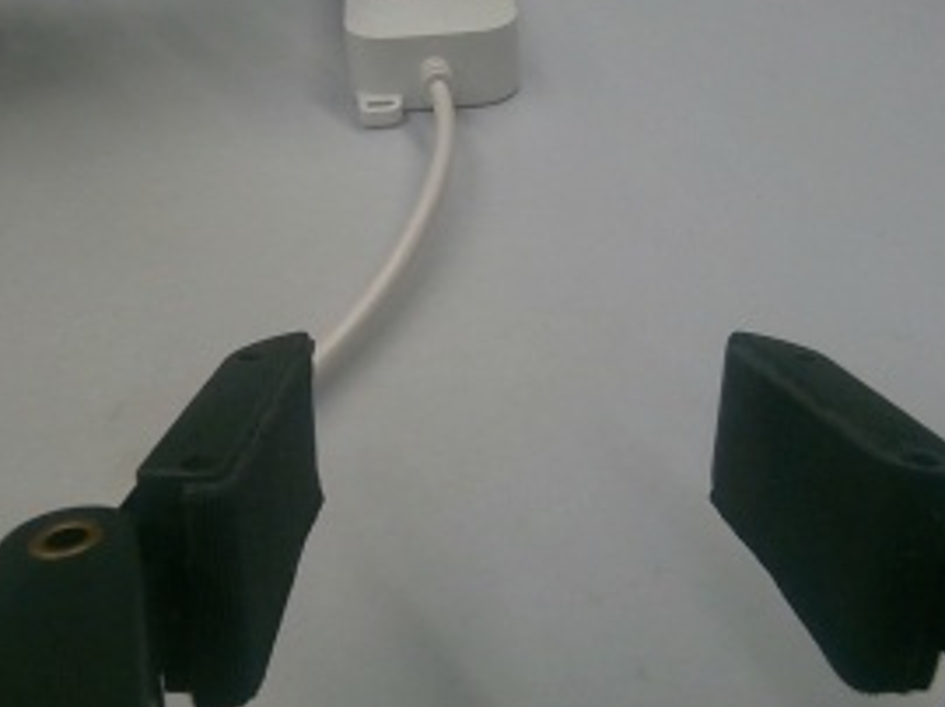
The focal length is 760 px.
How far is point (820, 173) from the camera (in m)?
0.264
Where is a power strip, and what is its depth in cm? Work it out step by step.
Pixel: (432, 5)
Opposite edges: (344, 22), (516, 22)
Apparent size = 516 - 344 = 172 px
True size: about 6.5 cm
Distance from the camera = focal length * true size / apparent size = 760 * 6.5 / 172 = 28.7 cm
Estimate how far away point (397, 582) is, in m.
0.165
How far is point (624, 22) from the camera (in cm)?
35.0
